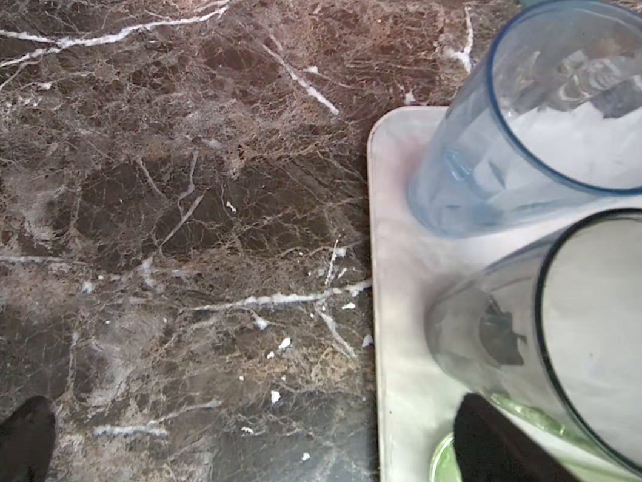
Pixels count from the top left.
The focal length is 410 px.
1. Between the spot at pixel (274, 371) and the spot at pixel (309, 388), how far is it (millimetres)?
The straight-line distance between the spot at pixel (309, 388) and the spot at pixel (274, 371) is 24 millimetres.
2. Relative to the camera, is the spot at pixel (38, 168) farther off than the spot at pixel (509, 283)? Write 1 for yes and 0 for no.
1
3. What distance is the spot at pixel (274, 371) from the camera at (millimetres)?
Seen from the camera, the spot at pixel (274, 371) lies at a depth of 281 millimetres.
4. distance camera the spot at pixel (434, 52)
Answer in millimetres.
The range from the camera to the spot at pixel (434, 52) is 340 millimetres.
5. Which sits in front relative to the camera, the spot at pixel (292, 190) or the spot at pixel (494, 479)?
Looking at the spot at pixel (292, 190) and the spot at pixel (494, 479), the camera sits closer to the spot at pixel (494, 479).
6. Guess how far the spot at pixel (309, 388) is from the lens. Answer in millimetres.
Relative to the camera, the spot at pixel (309, 388) sits at a depth of 282 millimetres.
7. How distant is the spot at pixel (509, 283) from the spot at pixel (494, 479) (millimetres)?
Measured point to point, the spot at pixel (494, 479) and the spot at pixel (509, 283) are 101 millimetres apart.
